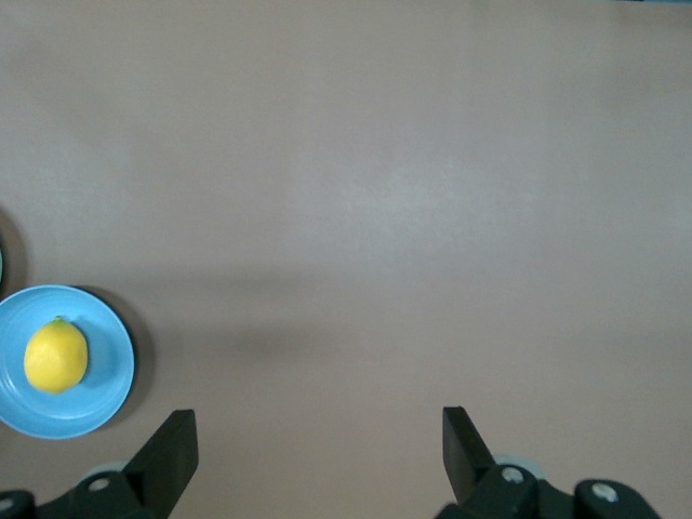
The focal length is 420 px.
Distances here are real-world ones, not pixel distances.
[request] Measure how far pixel x=428, y=423 and pixel x=507, y=500 are from each other.
[reply] 511 mm.
[request] Would pixel x=492, y=480 be farther from the viewpoint than pixel x=502, y=424? Answer yes or no.
[reply] No.
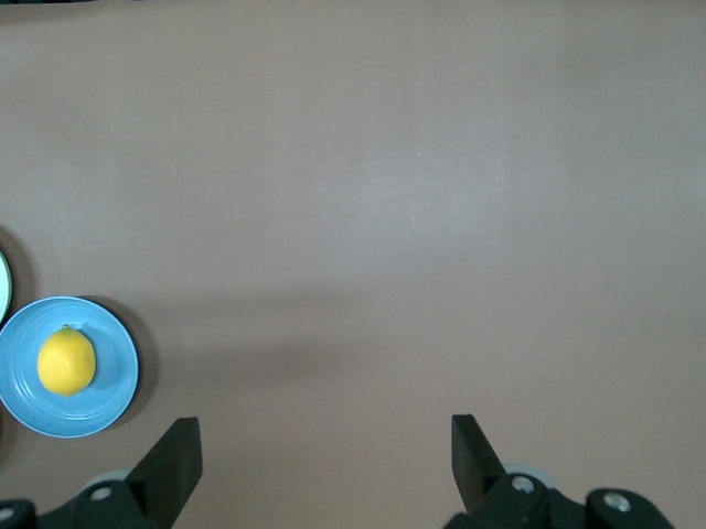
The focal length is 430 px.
[request] Measure how far pixel x=367, y=386 and pixel x=507, y=260 are from each other.
[reply] 267 mm.
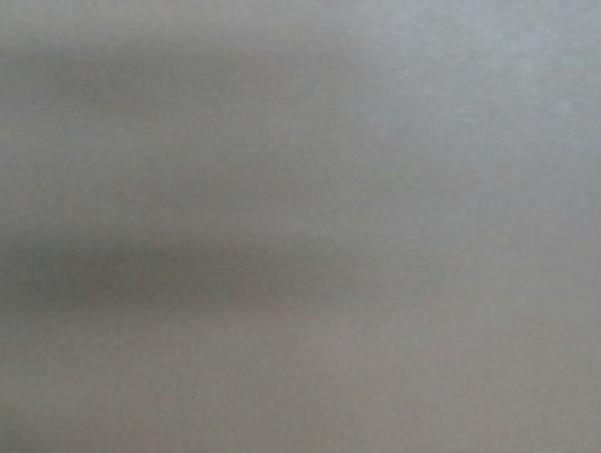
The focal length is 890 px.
[request] Measure how far pixel x=250, y=291 and pixel x=92, y=326 are from each other.
[reply] 77 mm.
